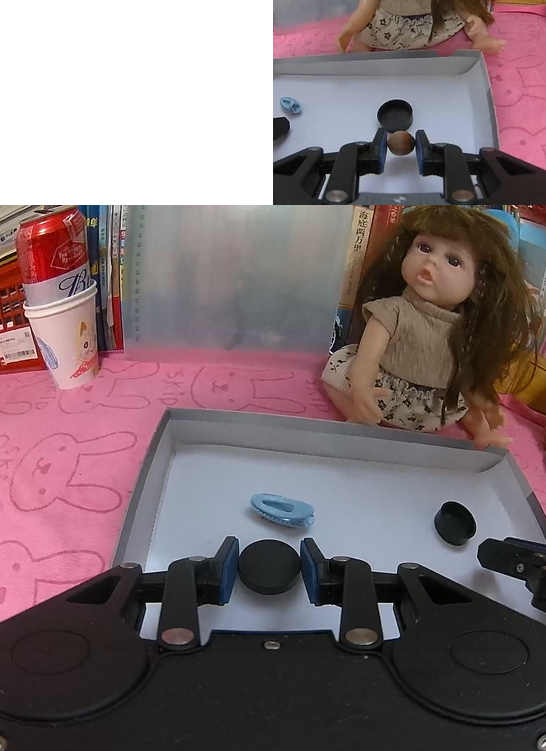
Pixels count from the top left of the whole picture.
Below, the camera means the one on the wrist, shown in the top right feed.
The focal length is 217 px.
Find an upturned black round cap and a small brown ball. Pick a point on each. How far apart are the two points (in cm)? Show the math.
Upturned black round cap: pixel (395, 115), depth ≈ 20.5 cm
Small brown ball: pixel (401, 143), depth ≈ 13.3 cm
Difference across the image ≈ 0.8 cm
Depth difference = 20.5 - 13.3 = 7.2 cm
Total distance = √(difference across the image² + depth difference²) = √(0.8² + 7.2²) = 7.2 cm
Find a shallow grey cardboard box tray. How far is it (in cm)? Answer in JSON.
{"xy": [487, 82], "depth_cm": 18.5}
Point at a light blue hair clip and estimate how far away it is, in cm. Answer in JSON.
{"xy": [290, 105], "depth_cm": 23.0}
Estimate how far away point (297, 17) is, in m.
0.386
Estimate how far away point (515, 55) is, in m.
0.248
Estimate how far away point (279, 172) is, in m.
0.068
